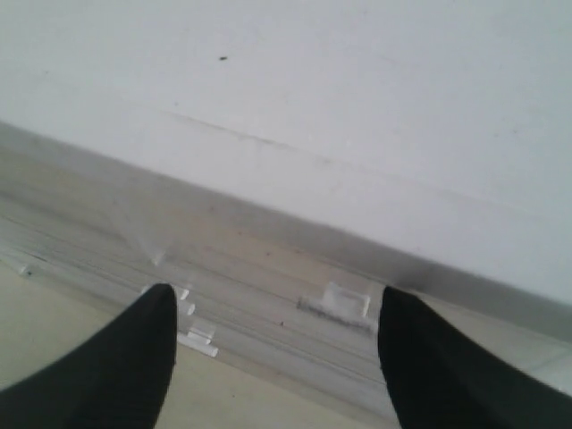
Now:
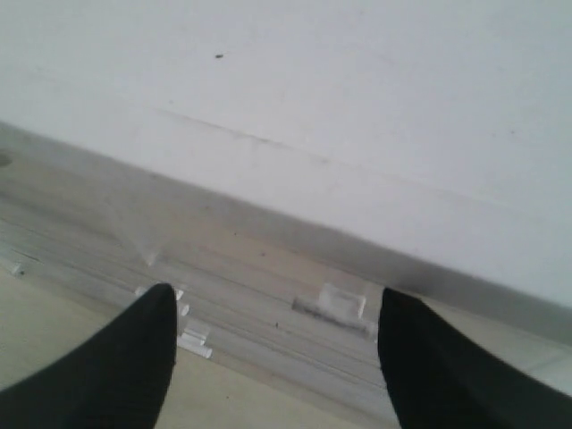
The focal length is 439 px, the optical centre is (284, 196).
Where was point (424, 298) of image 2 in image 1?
[423, 296]
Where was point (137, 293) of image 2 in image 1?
[141, 293]
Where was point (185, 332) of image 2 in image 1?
[191, 332]
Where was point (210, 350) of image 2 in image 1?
[216, 349]
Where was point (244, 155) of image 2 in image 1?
[248, 156]
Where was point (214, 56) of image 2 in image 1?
[218, 58]
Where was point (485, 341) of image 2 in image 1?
[488, 339]
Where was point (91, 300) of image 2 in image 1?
[97, 300]
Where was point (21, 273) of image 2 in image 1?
[29, 273]
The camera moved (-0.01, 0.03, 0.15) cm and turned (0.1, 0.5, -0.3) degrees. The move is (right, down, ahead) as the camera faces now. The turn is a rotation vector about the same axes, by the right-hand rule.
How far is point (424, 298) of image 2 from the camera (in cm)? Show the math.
In image 1: (423, 296)
Lens distortion: small
Without the rotation = (423, 296) rotated by (-0.1, -0.5, 0.3) degrees = (418, 297)
Shift in x = 418 - 424 = -6 px, too small to triangulate
Estimated depth ~ 11.2 cm
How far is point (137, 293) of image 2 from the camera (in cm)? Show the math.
In image 1: (141, 293)
Lens distortion: small
Without the rotation = (141, 293) rotated by (-0.1, -0.5, 0.3) degrees = (136, 293)
Shift in x = 136 - 137 = -1 px, too small to triangulate
Estimated depth ~ 25.1 cm
